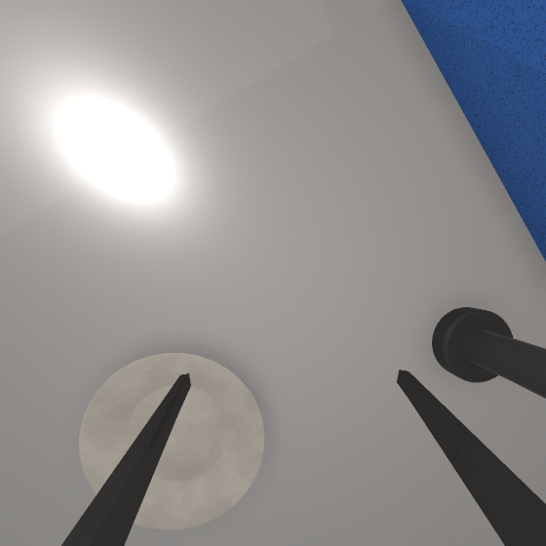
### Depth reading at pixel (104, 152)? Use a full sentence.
From the lens, pixel (104, 152) is about 24.3 cm away.

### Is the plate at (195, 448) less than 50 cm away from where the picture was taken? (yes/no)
Yes

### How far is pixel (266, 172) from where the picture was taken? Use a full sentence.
Pixel (266, 172) lies at roughly 25.3 cm from the camera.

